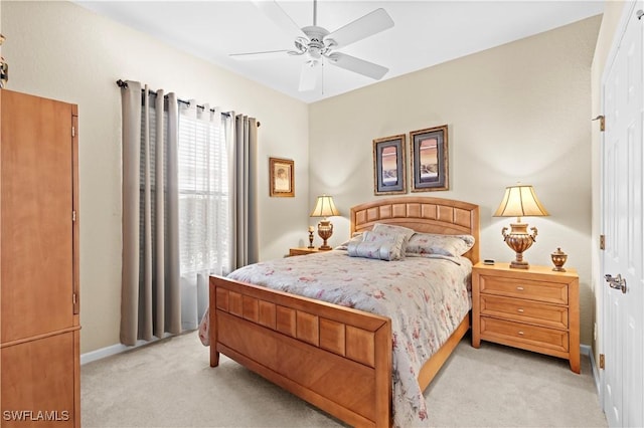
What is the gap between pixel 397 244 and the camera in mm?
3062

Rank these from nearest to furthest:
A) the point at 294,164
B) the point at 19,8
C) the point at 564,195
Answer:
the point at 19,8, the point at 564,195, the point at 294,164

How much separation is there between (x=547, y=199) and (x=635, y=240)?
193 cm

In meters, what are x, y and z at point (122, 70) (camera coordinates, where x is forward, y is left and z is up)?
(2.88, 1.82, 1.30)

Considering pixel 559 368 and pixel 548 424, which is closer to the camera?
pixel 548 424

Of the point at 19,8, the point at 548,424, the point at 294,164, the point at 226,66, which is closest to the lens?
the point at 548,424

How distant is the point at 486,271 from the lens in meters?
2.84

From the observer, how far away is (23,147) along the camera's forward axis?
1559mm

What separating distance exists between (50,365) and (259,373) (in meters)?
1.16

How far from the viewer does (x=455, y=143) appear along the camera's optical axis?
3561 mm

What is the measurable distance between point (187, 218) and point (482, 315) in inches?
120

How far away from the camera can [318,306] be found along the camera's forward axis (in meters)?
1.86

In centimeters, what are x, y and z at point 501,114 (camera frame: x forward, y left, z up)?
(324, -184, 102)

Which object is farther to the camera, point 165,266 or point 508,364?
point 165,266

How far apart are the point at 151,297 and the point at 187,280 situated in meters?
0.43

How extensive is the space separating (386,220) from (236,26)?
266cm

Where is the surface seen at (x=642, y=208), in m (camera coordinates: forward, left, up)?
(1.18, -1.19, 0.02)

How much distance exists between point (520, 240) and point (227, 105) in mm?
3412

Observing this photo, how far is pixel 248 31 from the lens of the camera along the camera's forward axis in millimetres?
2949

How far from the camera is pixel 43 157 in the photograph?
64.1 inches

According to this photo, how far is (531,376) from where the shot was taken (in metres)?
2.38

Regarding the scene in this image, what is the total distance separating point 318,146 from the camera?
15.8ft

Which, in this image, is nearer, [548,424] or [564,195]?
[548,424]
